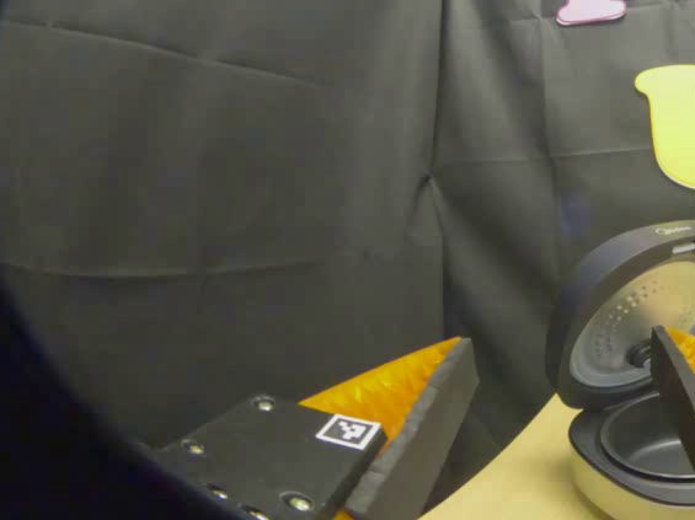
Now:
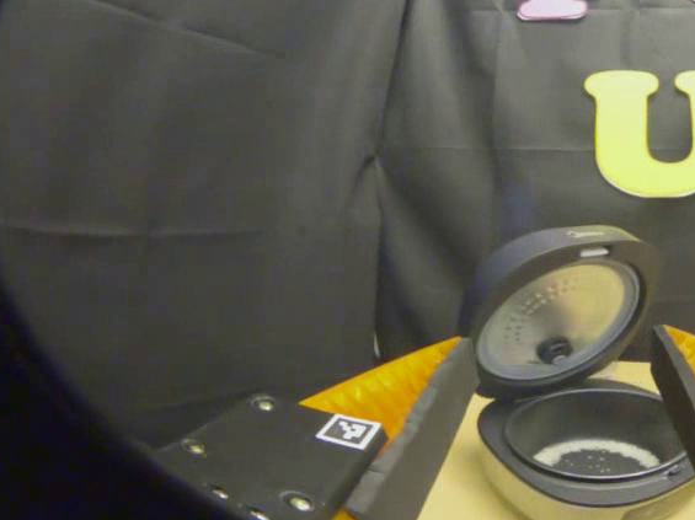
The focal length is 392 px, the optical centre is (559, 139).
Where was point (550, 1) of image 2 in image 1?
[588, 4]
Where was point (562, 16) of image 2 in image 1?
[603, 17]
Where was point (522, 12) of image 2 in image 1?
[561, 17]
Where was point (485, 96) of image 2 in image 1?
[536, 104]
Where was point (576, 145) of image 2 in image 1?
[634, 145]
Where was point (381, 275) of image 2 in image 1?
[448, 294]
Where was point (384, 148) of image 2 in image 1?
[438, 166]
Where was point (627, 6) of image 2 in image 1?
[665, 1]
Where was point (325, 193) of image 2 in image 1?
[384, 215]
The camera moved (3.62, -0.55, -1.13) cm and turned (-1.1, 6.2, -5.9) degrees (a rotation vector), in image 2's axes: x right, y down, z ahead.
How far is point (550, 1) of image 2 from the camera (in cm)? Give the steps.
In image 1: (588, 4)
Lens distortion: too large to triangulate
Depth by eye ≈ 103.3 cm
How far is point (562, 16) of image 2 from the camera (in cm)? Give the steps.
In image 1: (603, 17)
Lens distortion: too large to triangulate
Depth by eye ≈ 101.6 cm
